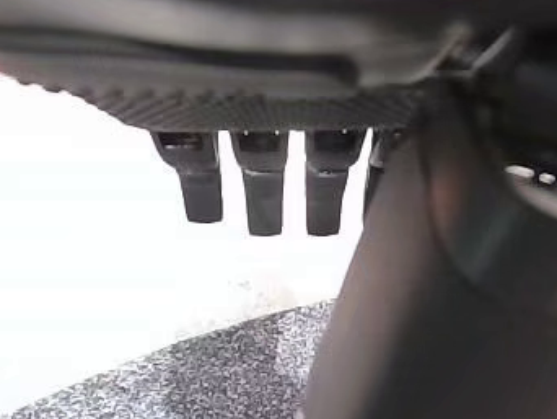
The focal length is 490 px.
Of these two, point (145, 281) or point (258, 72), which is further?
point (145, 281)

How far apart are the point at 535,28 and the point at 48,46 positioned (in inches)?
2.19

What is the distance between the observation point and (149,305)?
49.5 centimetres

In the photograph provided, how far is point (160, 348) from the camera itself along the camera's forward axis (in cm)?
47.9

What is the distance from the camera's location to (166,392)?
46.3cm

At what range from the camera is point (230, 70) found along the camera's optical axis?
0.202 ft

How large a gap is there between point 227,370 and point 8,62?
44.9 centimetres

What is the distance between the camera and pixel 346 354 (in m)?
0.074

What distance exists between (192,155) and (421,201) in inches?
3.52

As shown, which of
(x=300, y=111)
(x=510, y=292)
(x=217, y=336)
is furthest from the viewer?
(x=217, y=336)

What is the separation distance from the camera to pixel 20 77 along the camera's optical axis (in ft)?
0.218

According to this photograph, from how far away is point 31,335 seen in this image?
477 millimetres

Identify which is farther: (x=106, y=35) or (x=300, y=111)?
(x=300, y=111)

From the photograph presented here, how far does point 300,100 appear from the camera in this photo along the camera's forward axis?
76mm

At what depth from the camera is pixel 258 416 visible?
0.460 m

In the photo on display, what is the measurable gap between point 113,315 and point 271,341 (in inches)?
6.30

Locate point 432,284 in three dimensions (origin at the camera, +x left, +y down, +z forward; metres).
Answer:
(-0.019, 0.009, 0.059)

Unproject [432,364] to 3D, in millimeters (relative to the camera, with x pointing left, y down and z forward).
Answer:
(-20, 20, 62)

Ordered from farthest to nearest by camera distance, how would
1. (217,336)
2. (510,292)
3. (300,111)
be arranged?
1. (217,336)
2. (300,111)
3. (510,292)

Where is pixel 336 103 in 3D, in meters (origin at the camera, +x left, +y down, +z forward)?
(-0.009, -0.016, 0.076)

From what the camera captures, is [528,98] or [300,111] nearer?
[528,98]

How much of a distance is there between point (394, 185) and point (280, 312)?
0.450 metres

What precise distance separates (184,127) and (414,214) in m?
0.049
